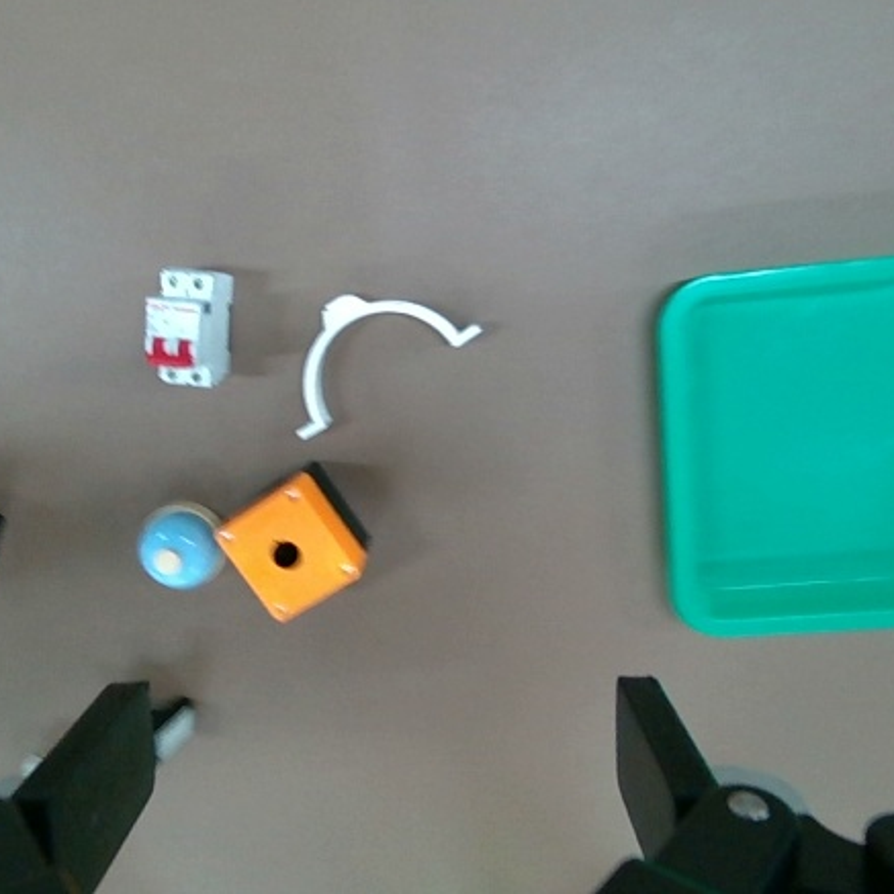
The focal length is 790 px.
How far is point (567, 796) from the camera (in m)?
0.652
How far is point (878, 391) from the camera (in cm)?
55.0
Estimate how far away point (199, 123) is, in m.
0.547
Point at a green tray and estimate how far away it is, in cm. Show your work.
Position in the image: (874, 418)
Edge pixels: (869, 261), (888, 625)
Span in pixels = √((888 - 869)² + (625 - 261)²) = 364 px
Physical span ≈ 26.2 cm
Distance from the camera = focal length · physical span / span in pixels = 790 · 26.2 / 364 = 56.9 cm
